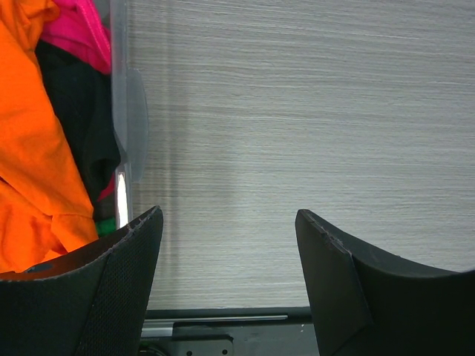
The gap from the gripper tips to the cloth at 47,222 is around 173 mm.
